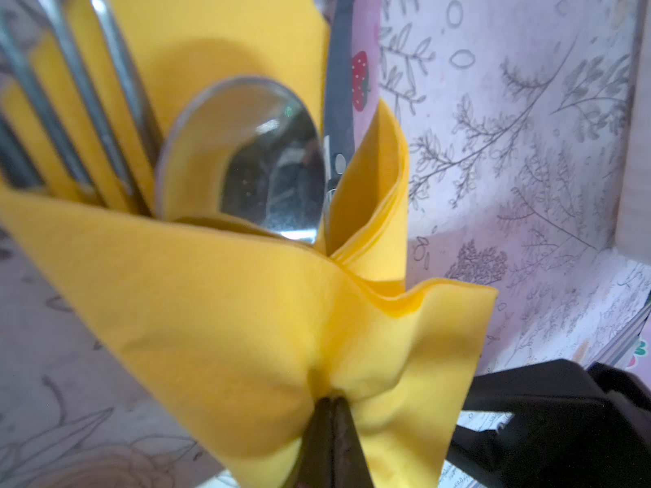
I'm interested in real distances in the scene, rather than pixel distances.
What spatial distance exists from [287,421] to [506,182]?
0.121 meters

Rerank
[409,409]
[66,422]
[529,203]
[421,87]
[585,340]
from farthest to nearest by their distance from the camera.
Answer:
1. [585,340]
2. [529,203]
3. [409,409]
4. [421,87]
5. [66,422]

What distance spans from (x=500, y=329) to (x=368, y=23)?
0.161m

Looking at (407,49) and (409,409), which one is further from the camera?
(409,409)

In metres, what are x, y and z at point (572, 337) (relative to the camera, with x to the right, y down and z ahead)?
(0.228, 0.081, 0.240)

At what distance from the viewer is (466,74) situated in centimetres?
8.8

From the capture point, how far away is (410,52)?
75 millimetres

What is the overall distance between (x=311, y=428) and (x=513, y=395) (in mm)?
81

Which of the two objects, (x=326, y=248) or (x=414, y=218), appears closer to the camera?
(x=326, y=248)

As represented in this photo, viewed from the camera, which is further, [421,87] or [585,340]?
[585,340]

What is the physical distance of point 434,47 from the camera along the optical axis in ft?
0.259

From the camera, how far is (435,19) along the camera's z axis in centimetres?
7.7

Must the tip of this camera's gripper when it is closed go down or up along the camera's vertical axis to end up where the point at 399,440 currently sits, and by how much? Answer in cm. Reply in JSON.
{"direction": "down", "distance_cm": 1.8}

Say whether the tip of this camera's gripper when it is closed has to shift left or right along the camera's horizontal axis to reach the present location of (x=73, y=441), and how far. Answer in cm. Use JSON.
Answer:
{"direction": "left", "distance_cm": 5.8}

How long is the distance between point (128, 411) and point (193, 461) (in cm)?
2.6

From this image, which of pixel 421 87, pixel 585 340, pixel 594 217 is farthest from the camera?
pixel 585 340

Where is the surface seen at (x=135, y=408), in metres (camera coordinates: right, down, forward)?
(-0.045, 0.037, 0.065)

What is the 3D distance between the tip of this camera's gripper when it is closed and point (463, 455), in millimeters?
75

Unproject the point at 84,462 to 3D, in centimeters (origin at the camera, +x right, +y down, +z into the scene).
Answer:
(-5.6, 4.7, 6.3)

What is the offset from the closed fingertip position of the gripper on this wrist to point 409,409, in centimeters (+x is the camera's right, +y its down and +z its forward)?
(3.0, 0.4, 0.9)

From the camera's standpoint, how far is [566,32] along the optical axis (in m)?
0.107

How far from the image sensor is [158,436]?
0.070 meters

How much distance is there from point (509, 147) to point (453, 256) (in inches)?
1.84

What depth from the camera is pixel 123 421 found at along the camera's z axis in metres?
0.064

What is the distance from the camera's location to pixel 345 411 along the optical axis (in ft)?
0.268

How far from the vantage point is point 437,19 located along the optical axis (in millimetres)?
77
